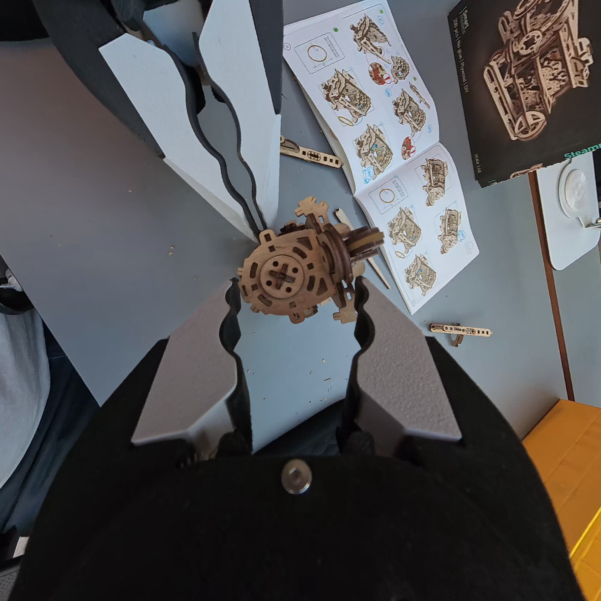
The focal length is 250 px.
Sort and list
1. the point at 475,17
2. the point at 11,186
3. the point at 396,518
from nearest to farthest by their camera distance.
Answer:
1. the point at 396,518
2. the point at 11,186
3. the point at 475,17

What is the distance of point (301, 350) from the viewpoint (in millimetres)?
247

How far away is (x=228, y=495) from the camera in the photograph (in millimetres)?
47

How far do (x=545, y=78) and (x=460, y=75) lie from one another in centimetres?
9.4

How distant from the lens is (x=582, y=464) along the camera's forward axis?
0.336 metres

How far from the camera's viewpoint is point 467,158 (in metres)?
0.319

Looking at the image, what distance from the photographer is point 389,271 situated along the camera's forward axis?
284mm

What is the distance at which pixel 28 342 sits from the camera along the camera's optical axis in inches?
9.01

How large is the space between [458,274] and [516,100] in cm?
18.9

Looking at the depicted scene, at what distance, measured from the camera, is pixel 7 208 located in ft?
0.528

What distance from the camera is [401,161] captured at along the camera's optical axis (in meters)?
0.275

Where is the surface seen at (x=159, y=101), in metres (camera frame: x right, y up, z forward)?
(-0.062, 0.087, 0.111)

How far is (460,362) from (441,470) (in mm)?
342

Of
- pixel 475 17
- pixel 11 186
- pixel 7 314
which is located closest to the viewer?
pixel 11 186

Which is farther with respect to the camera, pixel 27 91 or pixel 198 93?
pixel 27 91

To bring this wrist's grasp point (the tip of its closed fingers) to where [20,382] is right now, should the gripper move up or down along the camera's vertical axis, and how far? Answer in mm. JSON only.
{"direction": "down", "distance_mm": 83}

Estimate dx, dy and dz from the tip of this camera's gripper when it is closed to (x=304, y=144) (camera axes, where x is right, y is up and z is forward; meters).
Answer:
(0.005, 0.132, 0.083)

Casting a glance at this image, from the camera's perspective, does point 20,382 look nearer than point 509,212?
Yes

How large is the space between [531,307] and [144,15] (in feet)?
1.746

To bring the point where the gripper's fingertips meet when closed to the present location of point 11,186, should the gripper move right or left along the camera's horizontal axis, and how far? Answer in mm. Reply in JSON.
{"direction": "left", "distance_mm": 183}

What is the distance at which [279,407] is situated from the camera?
0.792ft

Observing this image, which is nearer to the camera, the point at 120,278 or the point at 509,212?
the point at 120,278

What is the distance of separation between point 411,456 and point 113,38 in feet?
0.579

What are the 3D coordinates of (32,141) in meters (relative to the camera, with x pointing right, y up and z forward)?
(-0.174, 0.103, 0.163)

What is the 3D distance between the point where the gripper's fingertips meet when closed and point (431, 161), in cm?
25.0

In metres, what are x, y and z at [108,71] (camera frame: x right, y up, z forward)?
(-0.079, 0.094, 0.103)
